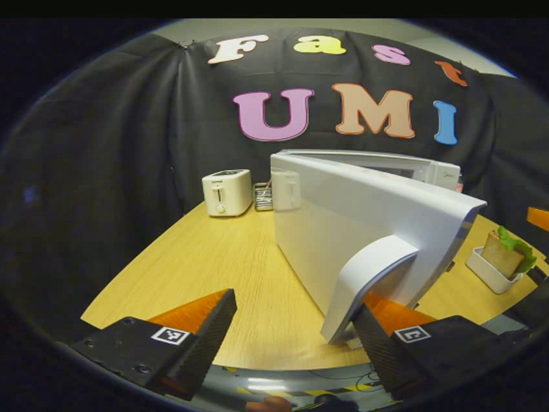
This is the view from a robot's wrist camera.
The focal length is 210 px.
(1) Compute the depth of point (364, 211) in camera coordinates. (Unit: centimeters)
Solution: ~13.6 cm
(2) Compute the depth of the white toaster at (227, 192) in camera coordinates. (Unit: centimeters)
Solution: ~60.7 cm
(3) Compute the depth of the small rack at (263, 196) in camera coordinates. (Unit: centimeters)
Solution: ~71.9 cm
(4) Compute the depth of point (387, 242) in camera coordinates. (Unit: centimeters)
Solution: ~10.7 cm
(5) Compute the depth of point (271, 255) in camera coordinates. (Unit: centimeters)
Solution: ~40.2 cm
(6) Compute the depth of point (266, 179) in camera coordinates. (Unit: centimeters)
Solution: ~82.8 cm
